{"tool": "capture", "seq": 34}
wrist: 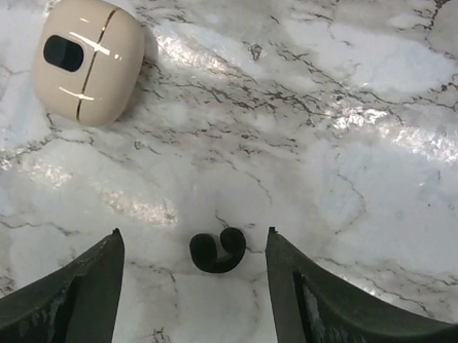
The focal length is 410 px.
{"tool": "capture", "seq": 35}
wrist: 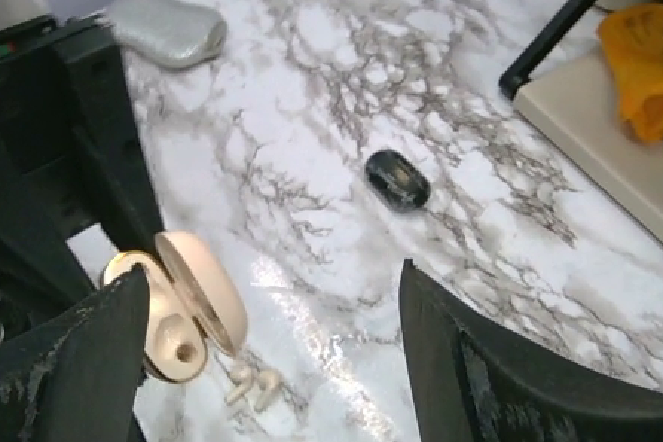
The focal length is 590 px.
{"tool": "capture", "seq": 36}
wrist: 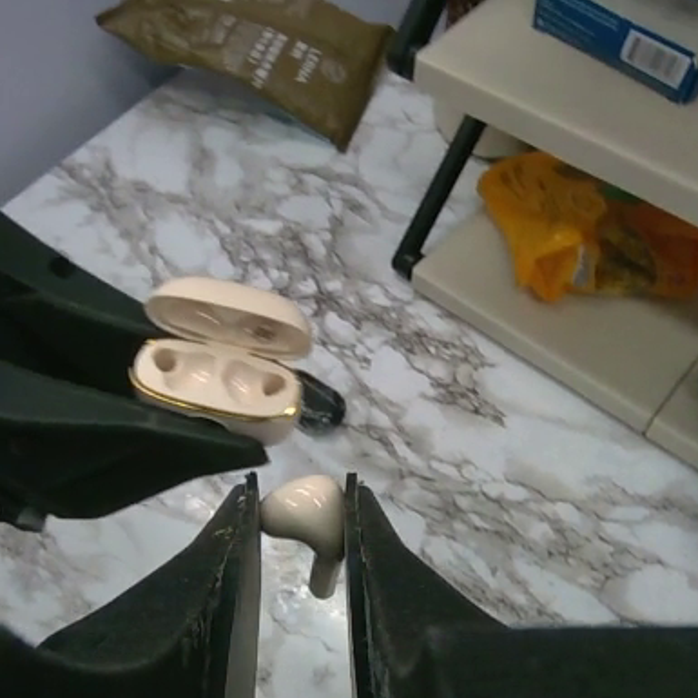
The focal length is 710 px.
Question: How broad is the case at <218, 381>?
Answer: roughly 4.6cm

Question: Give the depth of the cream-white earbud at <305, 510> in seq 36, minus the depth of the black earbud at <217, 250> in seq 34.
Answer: -7.1cm

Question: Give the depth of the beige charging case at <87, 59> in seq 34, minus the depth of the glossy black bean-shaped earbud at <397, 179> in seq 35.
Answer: -34.5cm

